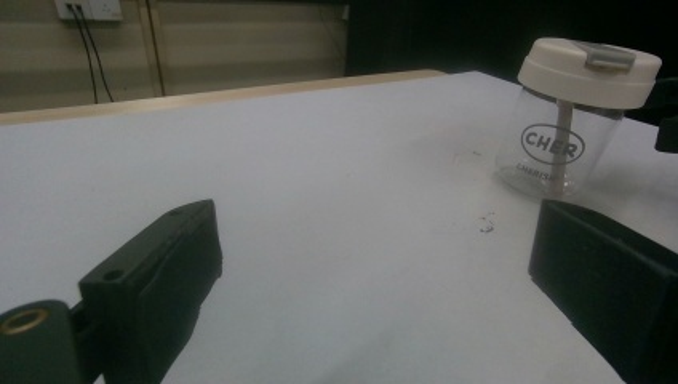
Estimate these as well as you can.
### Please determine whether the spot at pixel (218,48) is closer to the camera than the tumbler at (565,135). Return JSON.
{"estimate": false}

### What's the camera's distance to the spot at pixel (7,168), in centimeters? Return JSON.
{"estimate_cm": 25.3}

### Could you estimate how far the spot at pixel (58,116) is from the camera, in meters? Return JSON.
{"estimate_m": 0.358}

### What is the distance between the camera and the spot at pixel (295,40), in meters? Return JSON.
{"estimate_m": 1.598}

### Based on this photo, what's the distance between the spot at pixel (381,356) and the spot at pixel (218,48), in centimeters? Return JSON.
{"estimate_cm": 151.5}

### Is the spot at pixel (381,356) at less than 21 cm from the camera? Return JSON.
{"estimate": true}

